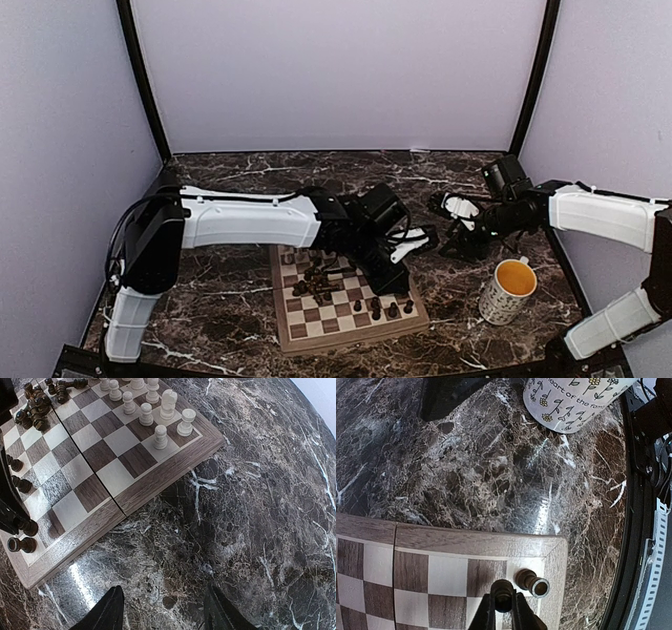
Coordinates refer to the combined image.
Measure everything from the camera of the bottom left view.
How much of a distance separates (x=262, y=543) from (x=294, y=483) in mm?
111

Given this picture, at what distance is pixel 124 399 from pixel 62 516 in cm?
13.9

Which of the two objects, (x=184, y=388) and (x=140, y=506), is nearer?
(x=140, y=506)

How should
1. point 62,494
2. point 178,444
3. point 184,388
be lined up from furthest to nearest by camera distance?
1. point 184,388
2. point 178,444
3. point 62,494

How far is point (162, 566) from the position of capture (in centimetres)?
18.3

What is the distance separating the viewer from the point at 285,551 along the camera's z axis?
0.643ft

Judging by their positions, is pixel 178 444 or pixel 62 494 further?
pixel 178 444

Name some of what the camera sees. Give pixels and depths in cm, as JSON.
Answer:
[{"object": "bare marble table", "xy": [252, 509], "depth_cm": 20.4}]

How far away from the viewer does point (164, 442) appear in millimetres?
179

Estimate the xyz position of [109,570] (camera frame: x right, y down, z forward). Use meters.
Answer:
(-0.057, 0.070, 0.178)

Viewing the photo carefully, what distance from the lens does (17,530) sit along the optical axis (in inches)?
4.38

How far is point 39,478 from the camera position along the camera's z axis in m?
0.167

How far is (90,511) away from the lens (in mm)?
164

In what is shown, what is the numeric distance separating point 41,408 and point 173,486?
202 mm

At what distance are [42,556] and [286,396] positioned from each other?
480 mm

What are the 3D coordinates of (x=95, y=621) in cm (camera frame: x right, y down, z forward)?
(-2.8, 4.8, 6.0)

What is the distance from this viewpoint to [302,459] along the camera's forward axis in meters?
0.230

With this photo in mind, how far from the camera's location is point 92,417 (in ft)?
0.616
